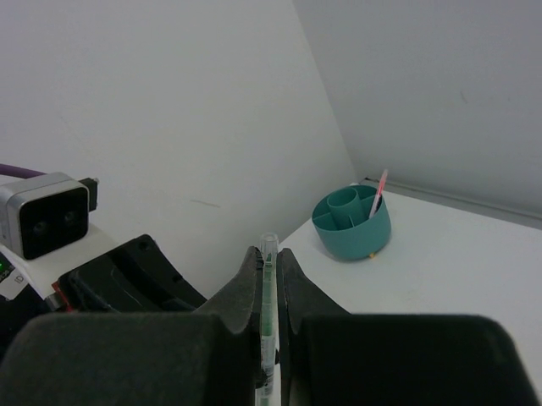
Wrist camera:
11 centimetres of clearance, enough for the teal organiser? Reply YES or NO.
NO.
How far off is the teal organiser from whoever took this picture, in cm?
61.5 centimetres.
